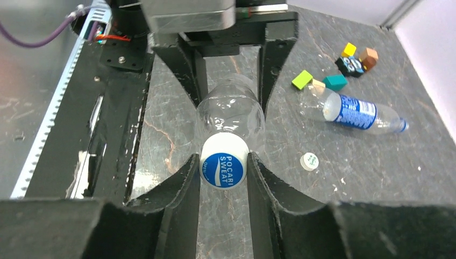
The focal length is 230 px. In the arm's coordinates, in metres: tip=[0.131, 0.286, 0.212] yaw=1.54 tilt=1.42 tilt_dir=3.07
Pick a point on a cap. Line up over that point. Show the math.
Cap: at (224, 164)
Going straight down, the gripper lands at: (224, 156)
Gap right in the image ≈ -0.007 m
Gap up in the image ≈ -0.015 m
Image right, in the arm's axes = (cos(yaw), sin(yaw)) = (cos(1.54), sin(1.54)) = (0.031, 1.000)
Image up, in the arm's axes = (-sin(yaw), cos(yaw)) = (-1.000, 0.031)
Move = gap right × image right + gap up × image up = -0.007 × (0.031, 1.000) + (-0.015) × (-1.000, 0.031) = (0.015, -0.007) m
Target = tip + move = (0.131, 0.286) + (0.015, -0.007) = (0.146, 0.279) m
Length of the move = √(0.015² + (-0.007)²) = 0.017 m
Already lined up (within 0.02 m)? 0.017 < 0.02, so yes
